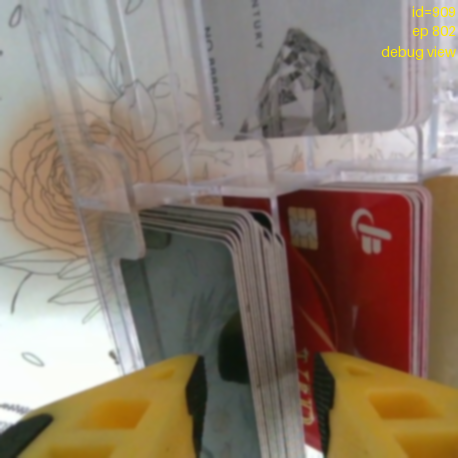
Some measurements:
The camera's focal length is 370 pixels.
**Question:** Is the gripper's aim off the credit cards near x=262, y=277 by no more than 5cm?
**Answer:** Yes.

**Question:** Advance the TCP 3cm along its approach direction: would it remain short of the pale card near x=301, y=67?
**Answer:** No.

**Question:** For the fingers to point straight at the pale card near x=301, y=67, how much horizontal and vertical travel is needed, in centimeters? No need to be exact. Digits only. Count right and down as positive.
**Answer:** +1, -7

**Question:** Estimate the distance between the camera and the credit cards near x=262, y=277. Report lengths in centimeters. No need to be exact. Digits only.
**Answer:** 8

